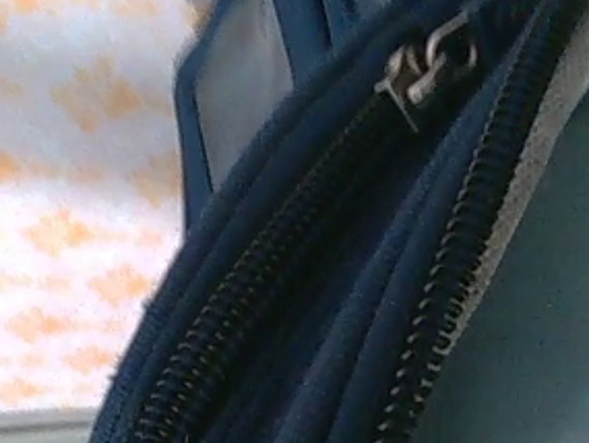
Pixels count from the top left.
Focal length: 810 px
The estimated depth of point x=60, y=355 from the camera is 29.6 in.
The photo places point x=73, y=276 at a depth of 25.5 in.
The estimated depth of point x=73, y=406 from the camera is 34.0 in.
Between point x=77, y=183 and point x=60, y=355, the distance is 10.4 in.
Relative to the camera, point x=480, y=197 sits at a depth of 3.3 in.
